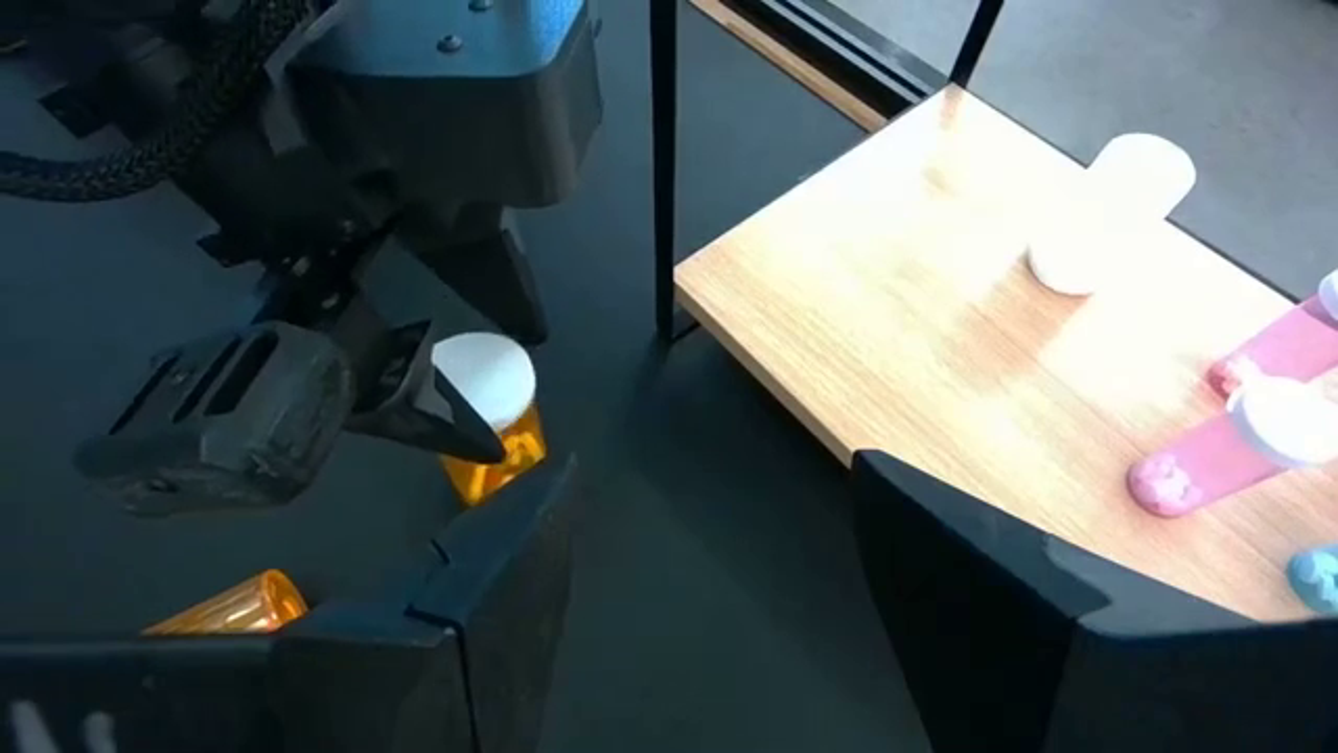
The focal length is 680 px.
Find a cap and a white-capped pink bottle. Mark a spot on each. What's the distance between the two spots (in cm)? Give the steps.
Cap: at (481, 358), depth ≈ 24.6 cm
White-capped pink bottle: at (1288, 352), depth ≈ 24.0 cm
Difference in the image plane ≈ 28.8 cm
Depth difference = 24.6 - 24.0 = 0.6 cm
Distance = √(difference in the image plane² + depth difference²) = √(28.8² + 0.6²) = 28.8 cm
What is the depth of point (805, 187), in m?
0.319
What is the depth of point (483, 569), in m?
0.069
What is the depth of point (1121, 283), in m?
0.292
